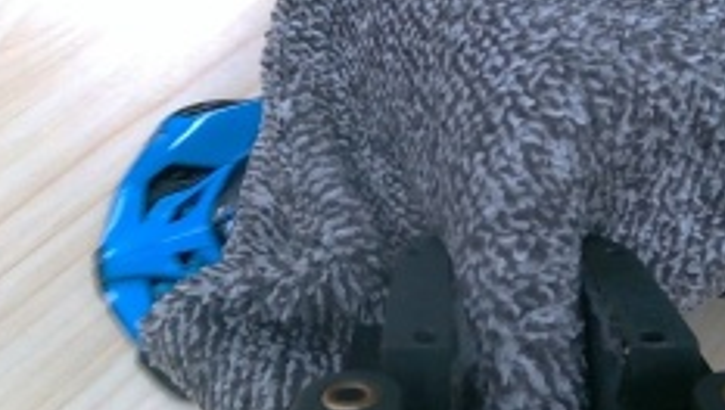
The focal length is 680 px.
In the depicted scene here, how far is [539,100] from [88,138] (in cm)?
15.4

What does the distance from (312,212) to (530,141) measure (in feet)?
0.118

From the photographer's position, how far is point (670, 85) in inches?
3.46

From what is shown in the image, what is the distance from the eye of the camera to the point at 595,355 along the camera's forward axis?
76 mm

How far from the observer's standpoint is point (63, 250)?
0.189 metres

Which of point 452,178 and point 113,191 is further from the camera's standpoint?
point 113,191

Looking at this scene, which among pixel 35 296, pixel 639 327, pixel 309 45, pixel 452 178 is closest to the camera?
pixel 639 327

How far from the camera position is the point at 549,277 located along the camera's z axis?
0.081m

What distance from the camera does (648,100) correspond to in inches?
3.44

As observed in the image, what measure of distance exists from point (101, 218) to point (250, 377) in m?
0.113

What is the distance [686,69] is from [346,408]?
6.4 centimetres

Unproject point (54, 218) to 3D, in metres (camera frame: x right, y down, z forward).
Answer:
(-0.082, 0.004, 0.194)

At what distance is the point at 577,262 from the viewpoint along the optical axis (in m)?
0.084

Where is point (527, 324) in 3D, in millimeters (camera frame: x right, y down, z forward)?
(20, 14, 79)

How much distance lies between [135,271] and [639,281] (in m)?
0.122

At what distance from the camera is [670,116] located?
87 mm

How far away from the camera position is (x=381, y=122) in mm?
110

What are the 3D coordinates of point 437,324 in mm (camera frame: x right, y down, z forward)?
(9, 14, 77)

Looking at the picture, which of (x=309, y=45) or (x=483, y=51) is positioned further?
(x=309, y=45)

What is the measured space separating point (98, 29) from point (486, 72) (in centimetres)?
16.5

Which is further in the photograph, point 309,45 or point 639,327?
point 309,45

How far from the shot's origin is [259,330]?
98 mm

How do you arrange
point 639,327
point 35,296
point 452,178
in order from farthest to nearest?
point 35,296 > point 452,178 > point 639,327
